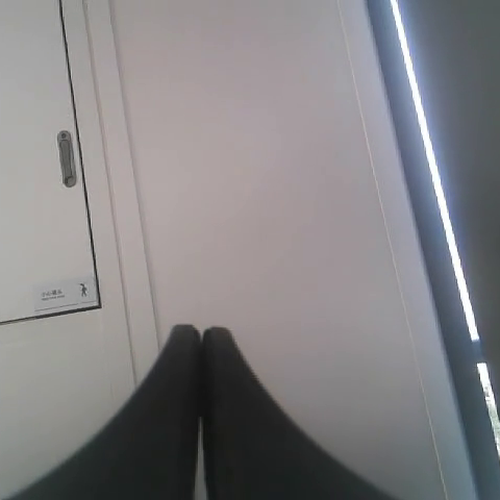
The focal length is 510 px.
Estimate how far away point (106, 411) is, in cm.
110.5
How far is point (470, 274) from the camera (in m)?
1.021
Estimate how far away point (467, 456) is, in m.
1.070
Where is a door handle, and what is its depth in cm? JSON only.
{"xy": [67, 159], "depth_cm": 115.9}
